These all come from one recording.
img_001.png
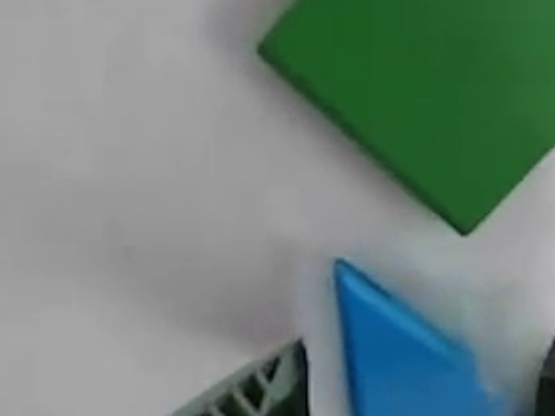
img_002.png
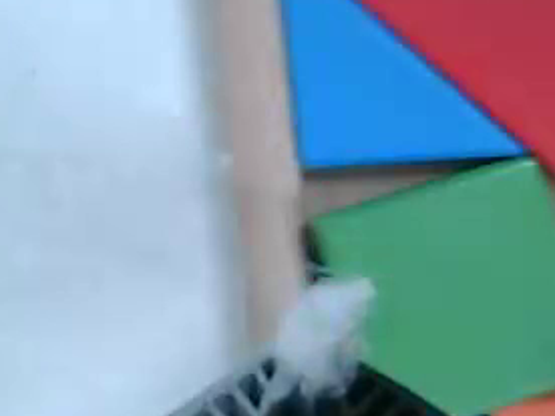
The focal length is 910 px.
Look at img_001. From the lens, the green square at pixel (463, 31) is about 10.6 cm away.
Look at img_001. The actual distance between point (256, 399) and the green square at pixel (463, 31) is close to 5.1 cm.
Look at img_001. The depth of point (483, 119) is 10.8 cm.
